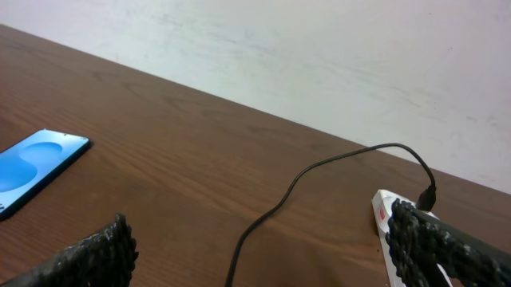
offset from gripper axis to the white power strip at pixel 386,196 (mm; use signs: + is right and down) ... 193, 158
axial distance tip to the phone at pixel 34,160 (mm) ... 204
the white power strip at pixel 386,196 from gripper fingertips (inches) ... 14
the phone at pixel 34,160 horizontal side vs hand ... left
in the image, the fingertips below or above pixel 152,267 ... above
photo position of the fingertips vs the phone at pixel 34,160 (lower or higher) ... lower
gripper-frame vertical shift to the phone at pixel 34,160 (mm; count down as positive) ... 80
